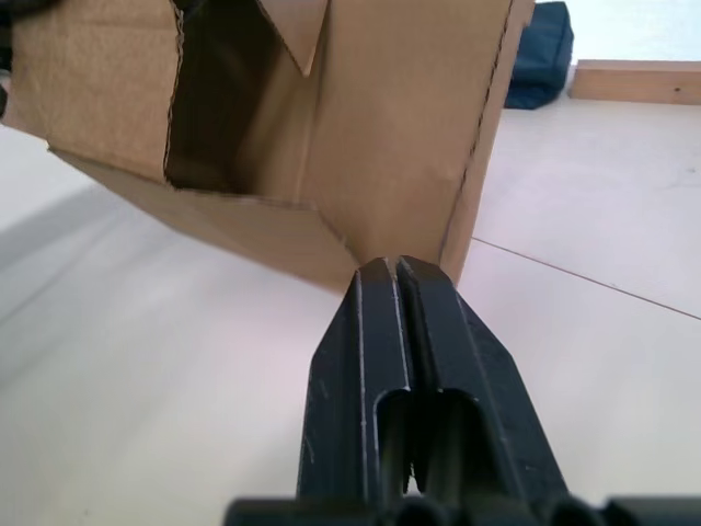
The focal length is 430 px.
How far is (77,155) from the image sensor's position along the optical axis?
0.433ft

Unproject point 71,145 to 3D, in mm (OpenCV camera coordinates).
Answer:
(-86, -36, 133)

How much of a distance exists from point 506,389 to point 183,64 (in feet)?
0.33

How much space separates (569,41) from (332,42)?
1.428 feet

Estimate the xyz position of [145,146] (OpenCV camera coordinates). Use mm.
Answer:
(-54, -30, 113)

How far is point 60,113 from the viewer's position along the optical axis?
0.446 feet

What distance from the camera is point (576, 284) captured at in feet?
0.88

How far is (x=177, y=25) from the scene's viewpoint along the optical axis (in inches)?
4.04

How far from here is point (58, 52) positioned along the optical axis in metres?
0.13

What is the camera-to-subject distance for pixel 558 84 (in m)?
0.47

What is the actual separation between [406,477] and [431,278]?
3.3cm

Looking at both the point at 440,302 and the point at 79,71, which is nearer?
the point at 440,302

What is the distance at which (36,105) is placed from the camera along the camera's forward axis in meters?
0.14

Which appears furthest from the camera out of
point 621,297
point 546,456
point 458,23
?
point 621,297

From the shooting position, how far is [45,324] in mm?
289

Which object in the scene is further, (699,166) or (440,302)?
(699,166)

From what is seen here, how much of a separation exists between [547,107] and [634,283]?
31.2cm

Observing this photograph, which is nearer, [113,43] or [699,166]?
[113,43]

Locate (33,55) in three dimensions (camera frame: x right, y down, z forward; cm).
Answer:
(-10.5, -6.8, 14.2)

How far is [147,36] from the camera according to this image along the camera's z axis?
0.357 feet

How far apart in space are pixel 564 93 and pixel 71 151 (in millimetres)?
555

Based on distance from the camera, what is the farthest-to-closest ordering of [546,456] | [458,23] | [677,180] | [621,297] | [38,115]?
[677,180]
[621,297]
[38,115]
[458,23]
[546,456]

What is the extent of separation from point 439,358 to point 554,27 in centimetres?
51.4
